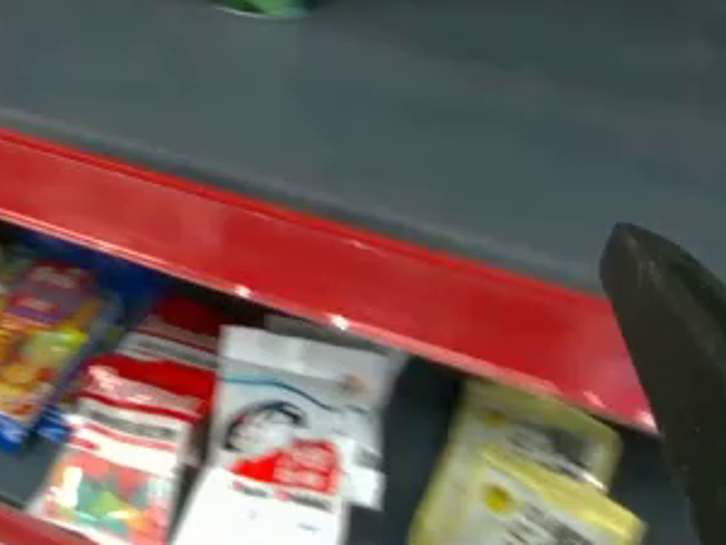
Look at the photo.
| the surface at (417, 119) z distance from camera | 14.4 inches |
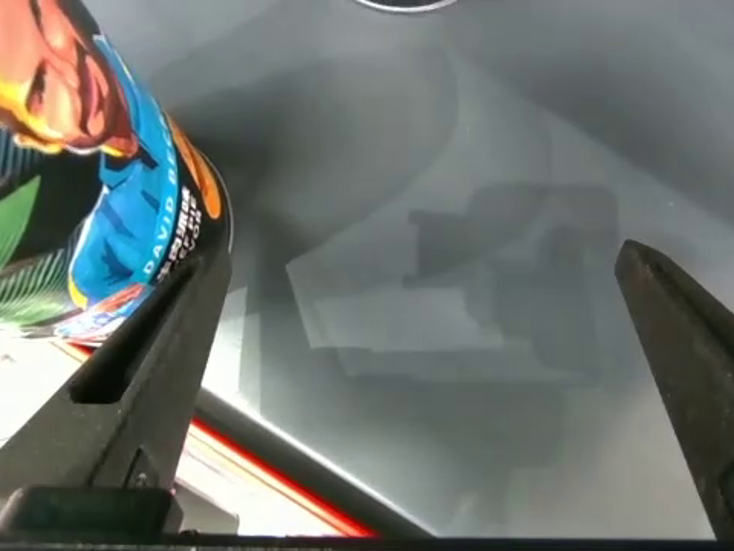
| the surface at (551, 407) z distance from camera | 6.0 inches |
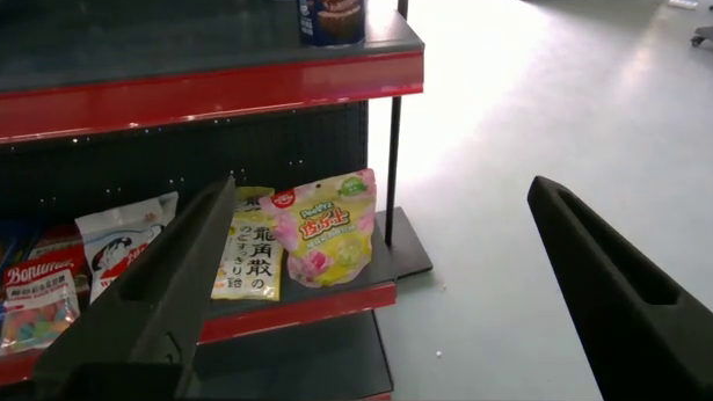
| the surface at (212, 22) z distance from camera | 16.6 inches |
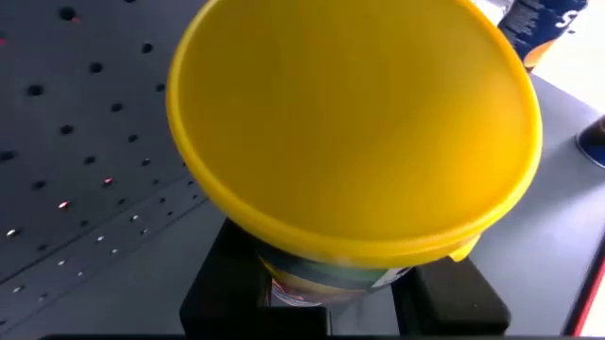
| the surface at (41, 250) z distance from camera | 7.7 inches |
